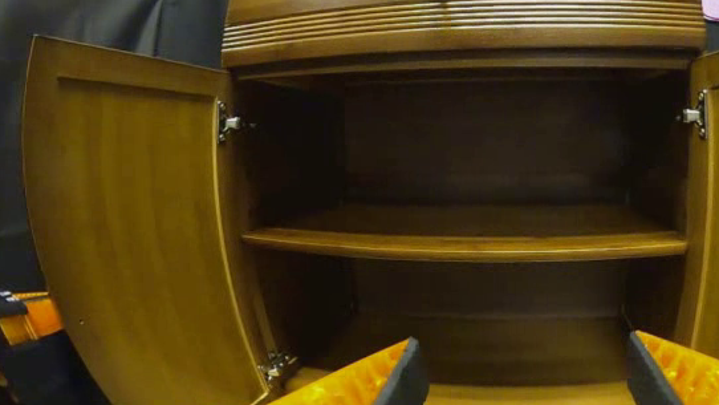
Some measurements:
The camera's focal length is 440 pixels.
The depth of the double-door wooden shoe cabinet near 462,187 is 34.0 inches.
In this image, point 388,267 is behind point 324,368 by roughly 9.5 inches.
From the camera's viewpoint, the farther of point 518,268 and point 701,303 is point 518,268.
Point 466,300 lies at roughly 36.2 inches from the camera.
